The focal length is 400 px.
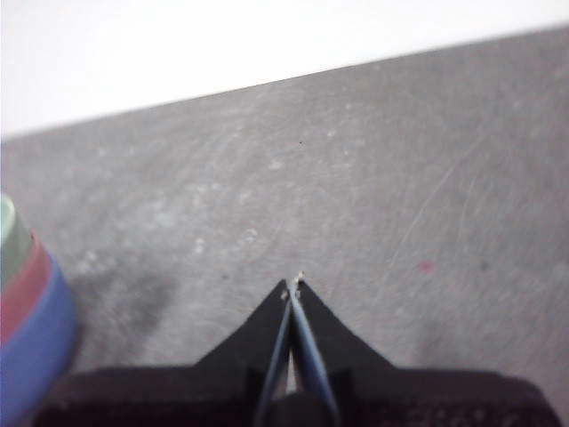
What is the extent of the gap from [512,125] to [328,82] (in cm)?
33.3

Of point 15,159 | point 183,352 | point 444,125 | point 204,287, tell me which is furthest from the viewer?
point 15,159

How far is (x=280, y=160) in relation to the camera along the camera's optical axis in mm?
481

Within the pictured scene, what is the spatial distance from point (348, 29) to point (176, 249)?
1.654 ft

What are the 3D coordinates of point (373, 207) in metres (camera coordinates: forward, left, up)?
(0.356, -0.073, 0.004)

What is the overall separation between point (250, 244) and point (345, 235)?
0.285 ft

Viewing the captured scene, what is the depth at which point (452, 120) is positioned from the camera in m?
0.449

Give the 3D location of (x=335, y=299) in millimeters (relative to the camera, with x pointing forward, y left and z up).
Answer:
(283, -31, -61)

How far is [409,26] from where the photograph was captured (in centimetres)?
66.8

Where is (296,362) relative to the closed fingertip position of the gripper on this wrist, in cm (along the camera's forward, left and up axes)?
(-1.8, -0.2, -1.7)

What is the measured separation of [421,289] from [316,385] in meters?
0.203

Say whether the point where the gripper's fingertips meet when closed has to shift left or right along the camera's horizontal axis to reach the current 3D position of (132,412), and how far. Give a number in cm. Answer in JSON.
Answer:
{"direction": "left", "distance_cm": 2.1}

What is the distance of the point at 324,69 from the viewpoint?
730 mm

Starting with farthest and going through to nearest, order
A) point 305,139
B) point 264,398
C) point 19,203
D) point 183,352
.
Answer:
point 19,203 → point 305,139 → point 183,352 → point 264,398

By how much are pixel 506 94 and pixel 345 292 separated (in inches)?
13.26

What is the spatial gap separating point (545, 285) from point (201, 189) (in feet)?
1.151

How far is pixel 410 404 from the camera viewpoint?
52 mm

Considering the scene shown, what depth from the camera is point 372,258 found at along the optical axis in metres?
0.306

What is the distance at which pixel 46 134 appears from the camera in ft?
2.785

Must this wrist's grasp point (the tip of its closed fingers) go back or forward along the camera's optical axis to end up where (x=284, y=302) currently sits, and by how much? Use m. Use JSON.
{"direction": "back", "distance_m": 0.025}

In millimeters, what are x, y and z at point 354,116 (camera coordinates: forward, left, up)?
(528, -82, 127)

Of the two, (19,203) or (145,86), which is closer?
(19,203)

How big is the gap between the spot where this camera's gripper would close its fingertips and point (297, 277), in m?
0.179

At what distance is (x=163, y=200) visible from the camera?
1.552 ft

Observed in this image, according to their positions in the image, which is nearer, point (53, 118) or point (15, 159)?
point (15, 159)

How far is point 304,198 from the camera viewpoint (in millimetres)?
398

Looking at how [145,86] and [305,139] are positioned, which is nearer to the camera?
[305,139]
